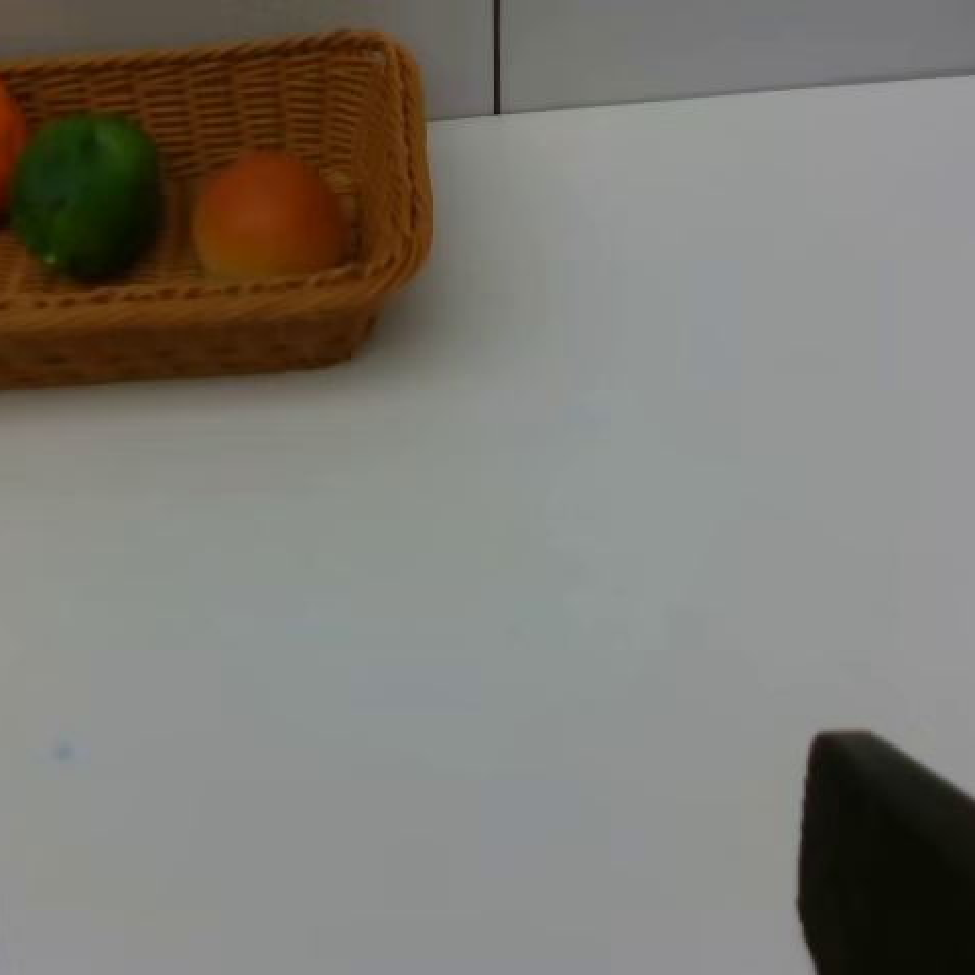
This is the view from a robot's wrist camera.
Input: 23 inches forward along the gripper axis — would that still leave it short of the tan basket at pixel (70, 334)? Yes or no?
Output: no
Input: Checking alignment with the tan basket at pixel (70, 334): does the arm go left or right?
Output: left
